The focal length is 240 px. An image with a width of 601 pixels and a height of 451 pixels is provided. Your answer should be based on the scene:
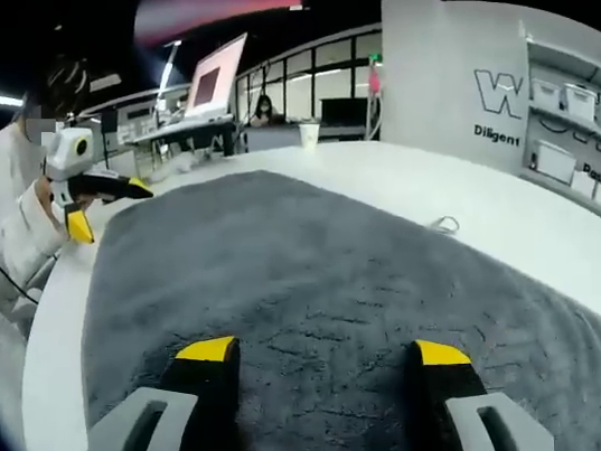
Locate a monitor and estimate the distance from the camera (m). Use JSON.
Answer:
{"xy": [214, 80], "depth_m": 0.581}

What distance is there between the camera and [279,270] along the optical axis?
0.585ft

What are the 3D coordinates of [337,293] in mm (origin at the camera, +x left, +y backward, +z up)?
(-24, -152, -46)

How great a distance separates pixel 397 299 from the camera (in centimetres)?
14.2

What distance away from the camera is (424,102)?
212.9 centimetres

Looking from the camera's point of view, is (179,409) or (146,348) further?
(146,348)

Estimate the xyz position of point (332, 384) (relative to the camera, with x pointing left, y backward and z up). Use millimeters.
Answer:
(-14, -94, -75)

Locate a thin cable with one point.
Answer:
[443,225]

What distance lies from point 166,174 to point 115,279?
42.2 centimetres

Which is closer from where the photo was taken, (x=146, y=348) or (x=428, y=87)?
(x=146, y=348)

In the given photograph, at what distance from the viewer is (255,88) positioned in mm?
5501

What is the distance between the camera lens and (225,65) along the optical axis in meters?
0.538

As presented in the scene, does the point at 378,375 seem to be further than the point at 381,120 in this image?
No

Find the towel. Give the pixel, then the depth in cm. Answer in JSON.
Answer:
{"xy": [313, 281], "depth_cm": 16.5}

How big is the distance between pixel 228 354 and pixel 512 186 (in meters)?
0.717

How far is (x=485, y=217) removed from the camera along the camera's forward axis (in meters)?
0.262

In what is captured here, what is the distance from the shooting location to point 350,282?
16.2 cm

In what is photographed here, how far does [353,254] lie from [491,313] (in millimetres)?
122

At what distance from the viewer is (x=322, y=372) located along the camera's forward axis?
3.96 inches

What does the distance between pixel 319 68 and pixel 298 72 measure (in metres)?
0.643
